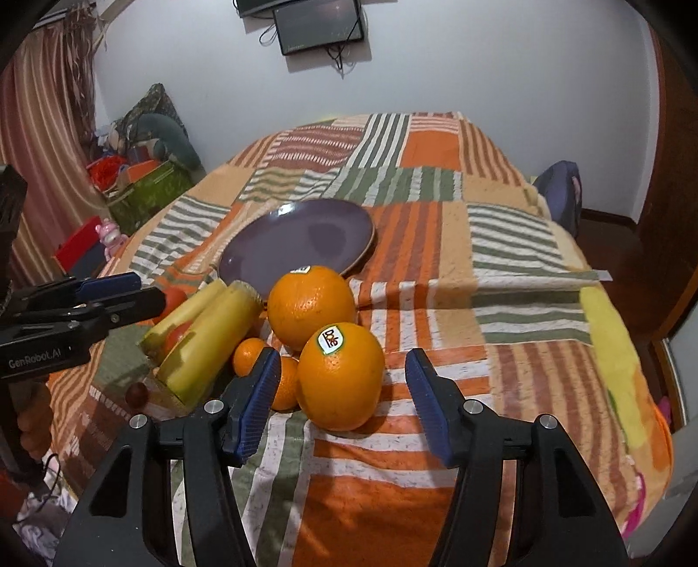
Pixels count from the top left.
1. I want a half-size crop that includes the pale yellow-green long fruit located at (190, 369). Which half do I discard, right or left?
right
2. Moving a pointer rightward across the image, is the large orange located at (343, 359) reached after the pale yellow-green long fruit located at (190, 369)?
yes
